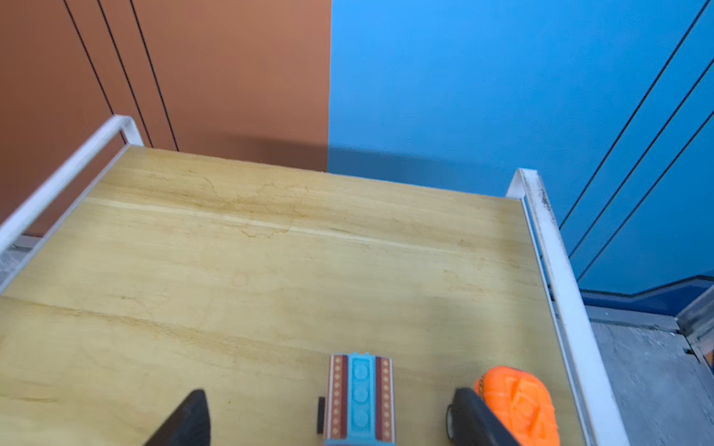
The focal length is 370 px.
How much distance separates the camera from point (x=403, y=288)?
Roughly 20.8 cm.

How far off is point (x=688, y=332) from point (x=403, y=288)?
Roughly 66.2 cm.

Depth reading at point (x=688, y=332)?
Roughly 63.1 cm.

Estimate the distance from the camera to point (x=605, y=390).
Roughly 15.7 cm.

Point (x=311, y=393) is how far from the camera?
Roughly 16.9 cm.

Tell which is farther away: point (x=197, y=294) or point (x=152, y=182).
Point (x=152, y=182).

